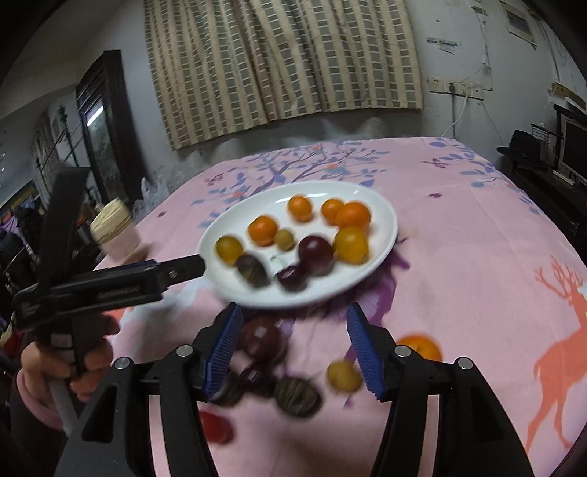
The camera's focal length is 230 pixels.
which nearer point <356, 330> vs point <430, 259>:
Point <356, 330>.
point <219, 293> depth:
20.8cm.
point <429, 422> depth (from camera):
10.1cm.
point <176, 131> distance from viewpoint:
112.2cm.
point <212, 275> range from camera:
25.4cm.
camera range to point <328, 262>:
22.4cm.
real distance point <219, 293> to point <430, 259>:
23.0cm.
